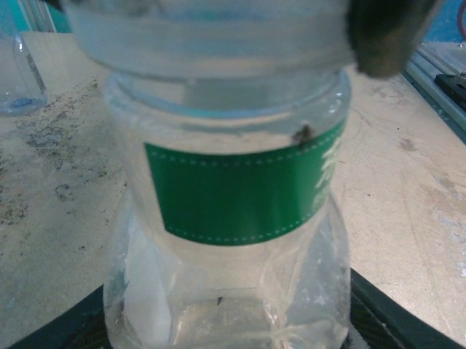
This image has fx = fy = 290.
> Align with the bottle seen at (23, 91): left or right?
Left.
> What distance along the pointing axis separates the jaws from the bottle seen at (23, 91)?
0.238 meters.
